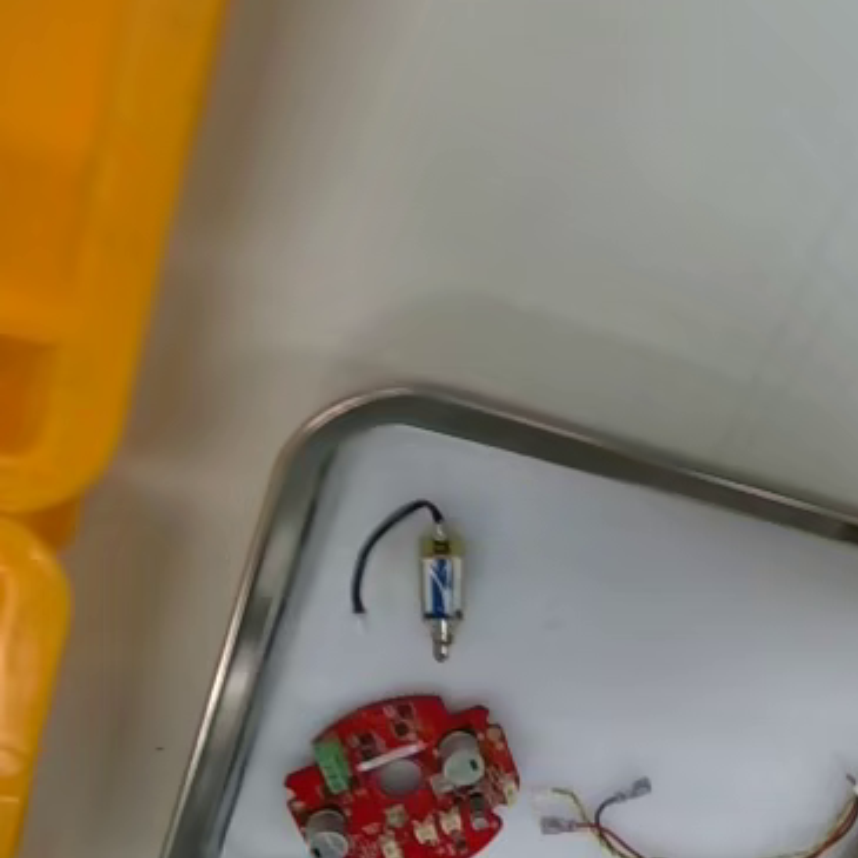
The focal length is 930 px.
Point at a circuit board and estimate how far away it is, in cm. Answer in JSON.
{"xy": [410, 786], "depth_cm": 38.2}
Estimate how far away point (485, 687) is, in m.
0.376
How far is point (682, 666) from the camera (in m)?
0.399
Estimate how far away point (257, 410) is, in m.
0.299
